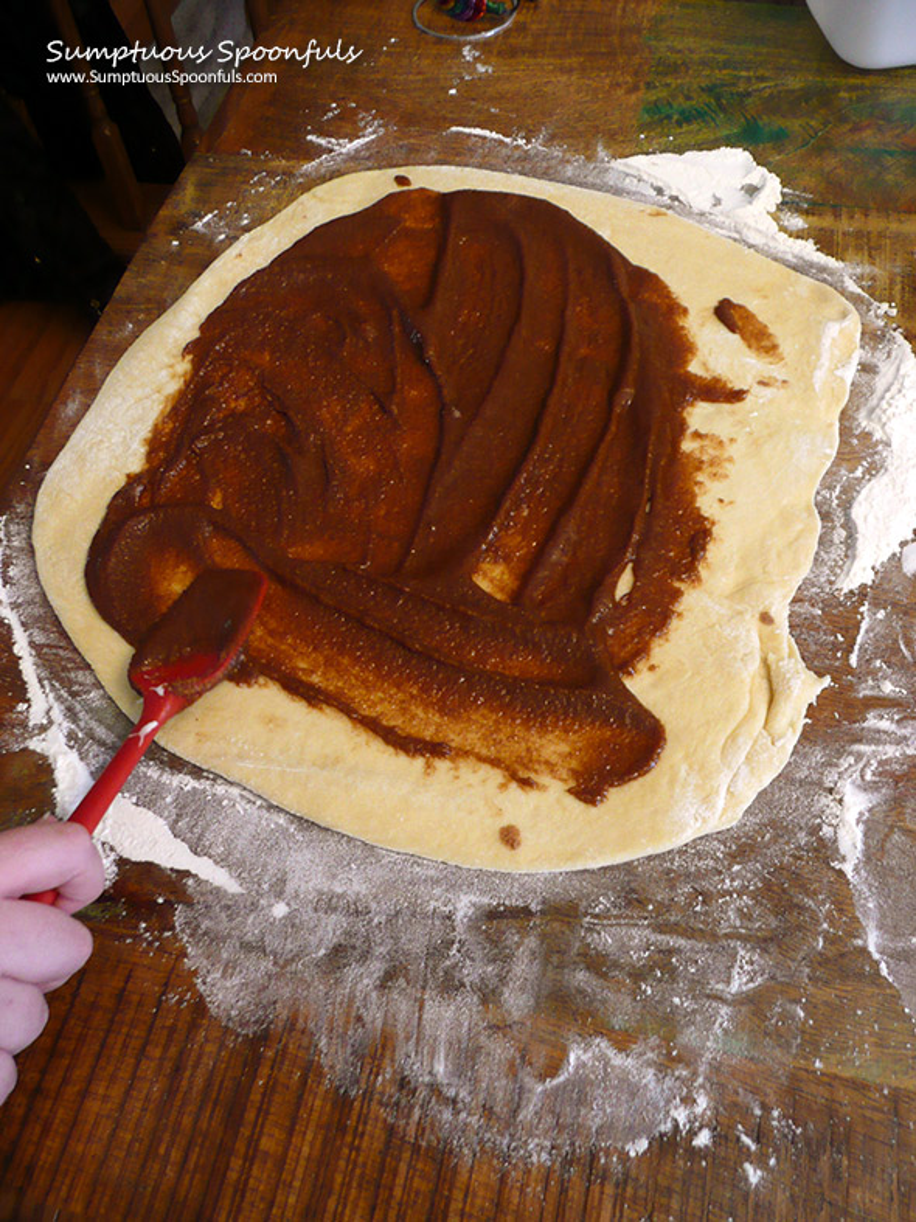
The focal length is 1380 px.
I'm trying to figure out if the brown sugar filling or the red spatula handle is closer to the camera. Which? Answer: The red spatula handle.
What's the depth to the spot at pixel (902, 390)? Answer: 81.5 cm.
Distance of the red spatula handle seen at (121, 767) relative to the brown sugar filling seen at (435, 483)? Answer: 23.4 cm.
Is distance camera to the spot at pixel (463, 312) smaller than 200 cm? Answer: Yes.
Depth reading at the rolled out dough seen at (687, 670)? Answer: 72.0 cm.
